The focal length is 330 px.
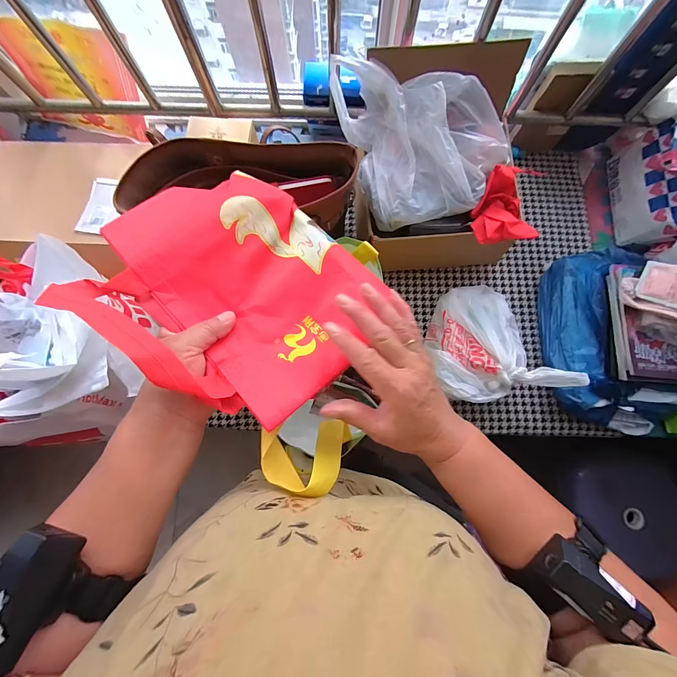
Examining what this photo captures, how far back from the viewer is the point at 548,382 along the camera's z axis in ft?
1.911

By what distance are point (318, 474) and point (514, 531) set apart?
16.8 centimetres

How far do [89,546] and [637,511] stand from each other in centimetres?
112.4

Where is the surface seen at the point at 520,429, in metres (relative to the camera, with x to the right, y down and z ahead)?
(0.386, 0.193, 0.692)

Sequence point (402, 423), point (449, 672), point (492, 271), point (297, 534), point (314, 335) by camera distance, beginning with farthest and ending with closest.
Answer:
point (492, 271)
point (314, 335)
point (402, 423)
point (297, 534)
point (449, 672)

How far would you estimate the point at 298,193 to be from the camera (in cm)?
56.1

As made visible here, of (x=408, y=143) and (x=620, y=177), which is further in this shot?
(x=620, y=177)

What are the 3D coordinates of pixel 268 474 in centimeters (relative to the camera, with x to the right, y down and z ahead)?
(-5.8, 11.3, 26.9)

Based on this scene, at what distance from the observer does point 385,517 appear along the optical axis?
0.245m

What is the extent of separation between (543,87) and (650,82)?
0.186 m

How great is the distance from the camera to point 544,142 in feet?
2.591

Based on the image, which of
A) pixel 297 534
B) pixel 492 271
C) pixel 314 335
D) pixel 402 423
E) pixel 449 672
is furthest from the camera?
pixel 492 271

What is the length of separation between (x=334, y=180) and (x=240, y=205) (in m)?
0.319

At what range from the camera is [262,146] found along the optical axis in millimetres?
561

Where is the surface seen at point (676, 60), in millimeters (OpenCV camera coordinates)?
(592, -488, 572)

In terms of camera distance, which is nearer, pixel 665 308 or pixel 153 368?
pixel 153 368

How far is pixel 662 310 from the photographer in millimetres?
586

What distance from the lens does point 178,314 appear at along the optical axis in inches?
11.29

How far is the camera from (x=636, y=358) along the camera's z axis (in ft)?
2.023

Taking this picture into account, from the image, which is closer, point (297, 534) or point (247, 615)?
point (247, 615)

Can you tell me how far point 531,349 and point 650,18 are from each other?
56.9 cm

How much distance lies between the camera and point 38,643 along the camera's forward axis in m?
0.204

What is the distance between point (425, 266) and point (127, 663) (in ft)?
2.442
